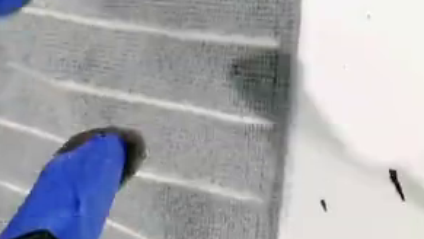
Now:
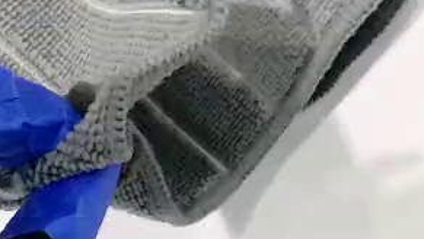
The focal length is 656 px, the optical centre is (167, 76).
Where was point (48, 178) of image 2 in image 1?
moved
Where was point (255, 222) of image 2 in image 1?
out of view
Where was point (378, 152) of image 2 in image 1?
out of view
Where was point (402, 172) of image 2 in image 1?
out of view
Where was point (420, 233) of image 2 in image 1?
out of view
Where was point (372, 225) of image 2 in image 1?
out of view
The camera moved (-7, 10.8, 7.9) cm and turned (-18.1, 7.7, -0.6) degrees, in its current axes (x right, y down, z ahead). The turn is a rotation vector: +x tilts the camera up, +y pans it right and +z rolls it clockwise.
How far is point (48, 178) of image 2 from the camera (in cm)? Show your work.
Same point in image 1: it moved, so can't triangulate
Estimated depth ≈ 12.1 cm
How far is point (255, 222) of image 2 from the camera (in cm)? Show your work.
Same point in image 1: out of view, so can't triangulate
Estimated depth ≈ 20.7 cm
